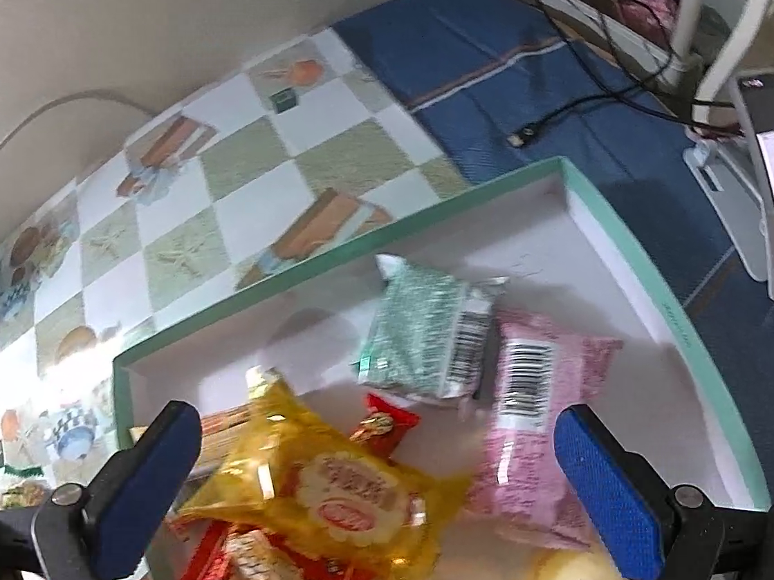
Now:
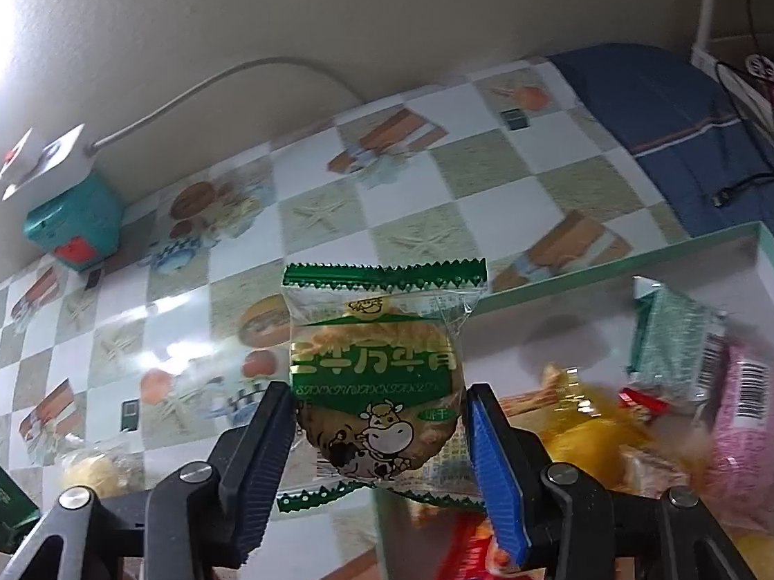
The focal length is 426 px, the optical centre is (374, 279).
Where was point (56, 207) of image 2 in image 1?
out of view
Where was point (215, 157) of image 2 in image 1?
[38, 200]
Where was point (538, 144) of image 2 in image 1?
[301, 123]
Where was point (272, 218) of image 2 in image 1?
[75, 252]
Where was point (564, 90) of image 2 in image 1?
[340, 56]
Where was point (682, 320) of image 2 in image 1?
[425, 301]
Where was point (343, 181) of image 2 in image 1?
[127, 204]
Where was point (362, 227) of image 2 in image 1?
[137, 249]
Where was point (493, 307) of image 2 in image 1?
[222, 315]
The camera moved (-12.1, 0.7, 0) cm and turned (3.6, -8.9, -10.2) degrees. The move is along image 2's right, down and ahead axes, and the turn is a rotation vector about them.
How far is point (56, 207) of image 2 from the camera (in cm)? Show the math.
Same point in image 1: out of view, so can't triangulate
Estimated depth ≈ 31.0 cm
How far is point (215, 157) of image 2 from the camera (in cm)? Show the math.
Same point in image 1: (38, 200)
Lens distortion: too large to triangulate
Estimated depth ≈ 40.4 cm
